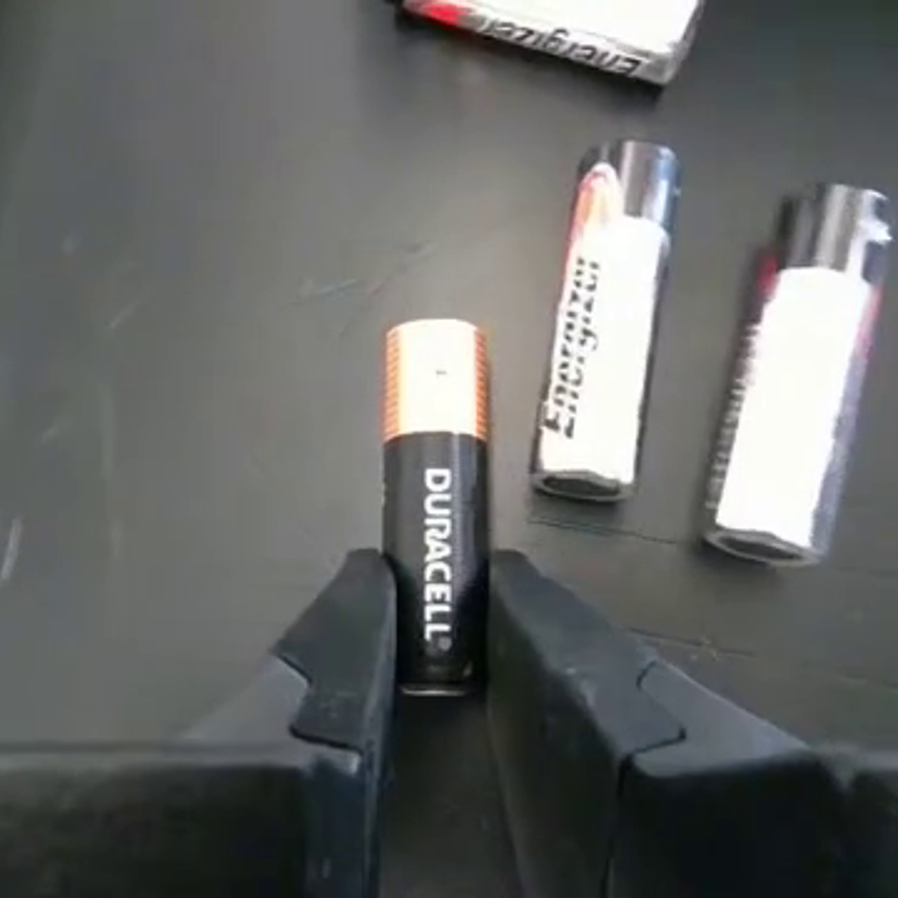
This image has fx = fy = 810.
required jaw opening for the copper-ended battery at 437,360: 0.012 meters
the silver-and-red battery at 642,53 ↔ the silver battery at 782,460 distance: 0.059 meters
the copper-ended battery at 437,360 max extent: 0.043 meters
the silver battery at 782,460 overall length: 0.047 meters
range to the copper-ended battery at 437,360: 0.097 meters
